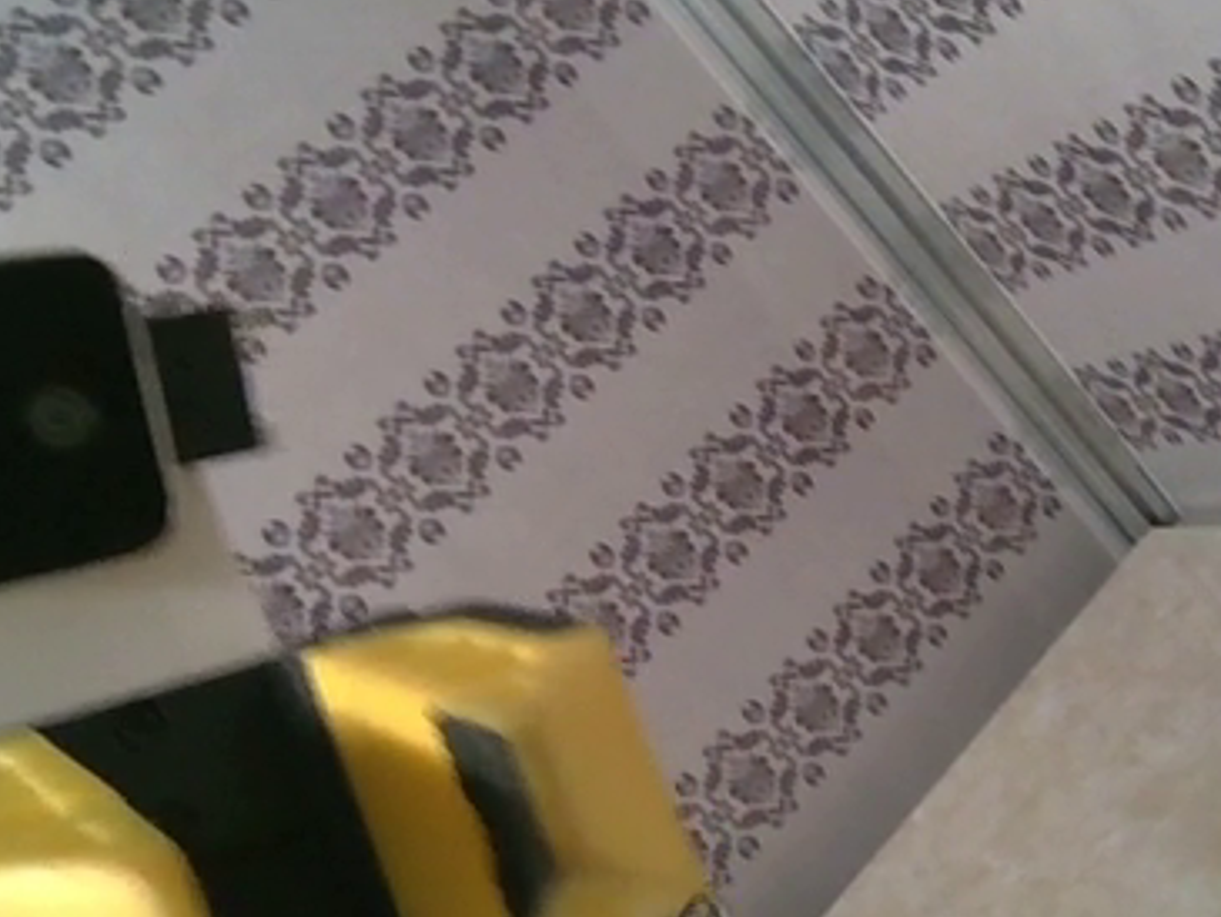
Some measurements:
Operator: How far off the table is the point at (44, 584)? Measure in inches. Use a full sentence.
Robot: Relative to the table, the height of the point at (44, 584) is 14.7 in.
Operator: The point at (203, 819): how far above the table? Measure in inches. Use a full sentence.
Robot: The point at (203, 819) is 13.3 in above the table.
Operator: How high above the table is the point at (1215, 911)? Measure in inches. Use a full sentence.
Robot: Relative to the table, the height of the point at (1215, 911) is 0.0 in.
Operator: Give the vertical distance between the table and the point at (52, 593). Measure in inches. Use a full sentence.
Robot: Relative to the table, the height of the point at (52, 593) is 14.6 in.
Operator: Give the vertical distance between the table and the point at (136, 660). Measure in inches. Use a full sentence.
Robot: The point at (136, 660) is 14.1 in above the table.
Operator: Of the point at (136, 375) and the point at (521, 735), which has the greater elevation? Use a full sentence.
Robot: The one that's higher is the point at (136, 375).
